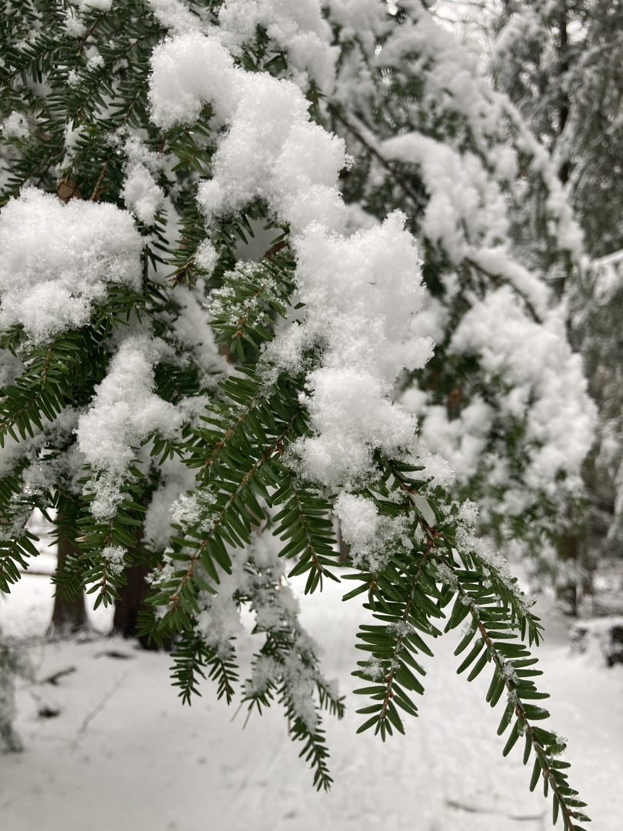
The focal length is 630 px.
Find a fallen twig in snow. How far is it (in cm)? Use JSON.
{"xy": [96, 712], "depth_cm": 348.8}
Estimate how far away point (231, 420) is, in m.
0.854
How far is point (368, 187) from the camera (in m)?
2.029
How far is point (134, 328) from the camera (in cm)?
101.1
